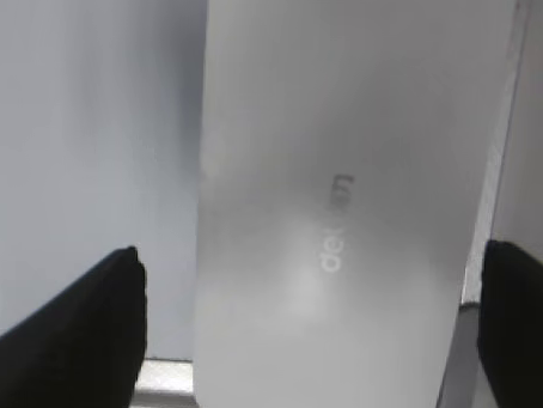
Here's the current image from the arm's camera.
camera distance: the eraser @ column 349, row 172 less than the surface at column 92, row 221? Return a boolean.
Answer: True
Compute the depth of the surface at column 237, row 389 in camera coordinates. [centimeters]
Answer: 15.8 cm
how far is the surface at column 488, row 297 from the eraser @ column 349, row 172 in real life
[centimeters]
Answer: 4.0 cm
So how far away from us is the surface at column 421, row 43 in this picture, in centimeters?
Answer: 12.2 cm
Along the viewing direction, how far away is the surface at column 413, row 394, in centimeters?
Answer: 15.4 cm
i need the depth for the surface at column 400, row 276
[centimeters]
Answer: 14.2 cm
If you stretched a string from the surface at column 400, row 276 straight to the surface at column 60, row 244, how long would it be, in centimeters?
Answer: 10.1 cm
